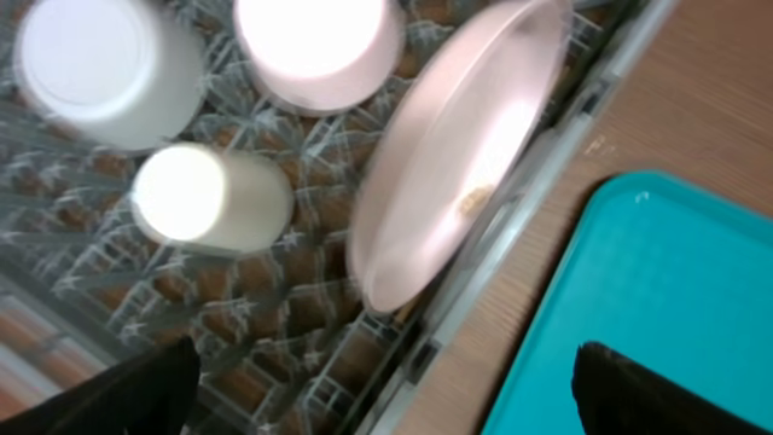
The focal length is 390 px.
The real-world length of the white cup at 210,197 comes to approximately 10 centimeters.
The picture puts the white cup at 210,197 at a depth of 22 centimeters.
